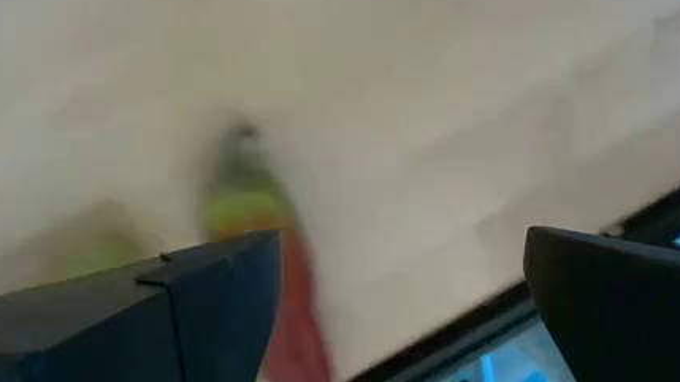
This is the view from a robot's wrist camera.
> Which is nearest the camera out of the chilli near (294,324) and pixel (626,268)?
Pixel (626,268)
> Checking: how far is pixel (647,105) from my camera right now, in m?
Approximately 0.252 meters
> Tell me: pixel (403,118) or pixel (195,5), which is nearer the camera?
Pixel (195,5)
